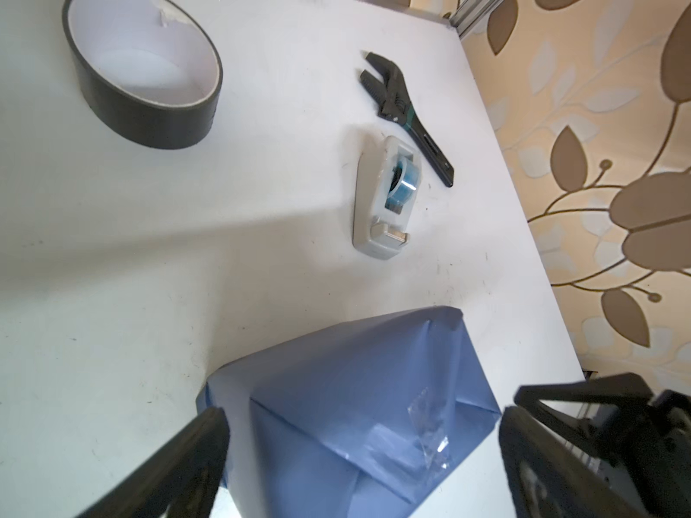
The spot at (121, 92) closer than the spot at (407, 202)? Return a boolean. true
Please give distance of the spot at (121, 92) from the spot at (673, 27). Around 26.1 in, point to point.
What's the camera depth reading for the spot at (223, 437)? Roughly 3.8 in.
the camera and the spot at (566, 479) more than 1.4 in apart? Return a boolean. true
